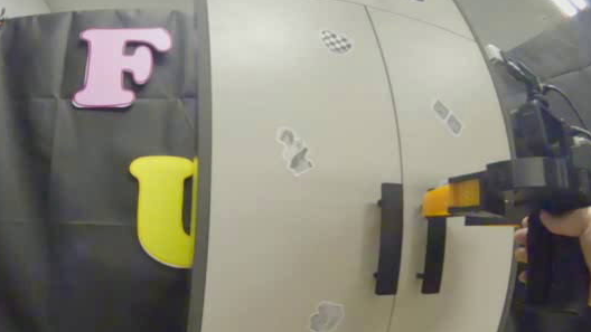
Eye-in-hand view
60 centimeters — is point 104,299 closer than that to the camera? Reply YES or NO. NO
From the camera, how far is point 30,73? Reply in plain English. The depth of point 30,73 is 88.7 centimeters.
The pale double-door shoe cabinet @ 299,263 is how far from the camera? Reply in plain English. Relative to the camera, the pale double-door shoe cabinet @ 299,263 sits at a depth of 44.5 centimeters.
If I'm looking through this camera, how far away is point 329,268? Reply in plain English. The distance between the camera and point 329,268 comes out to 45.6 centimeters.
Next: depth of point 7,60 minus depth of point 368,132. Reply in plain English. The camera's distance to point 7,60 is greater than its distance to point 368,132 by 32.8 centimeters.
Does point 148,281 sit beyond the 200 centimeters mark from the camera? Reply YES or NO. NO
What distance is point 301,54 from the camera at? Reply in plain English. The distance between the camera and point 301,54 comes out to 51.3 centimeters.
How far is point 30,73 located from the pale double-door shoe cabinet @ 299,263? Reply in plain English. The straight-line distance between point 30,73 and the pale double-door shoe cabinet @ 299,263 is 105.4 centimeters.
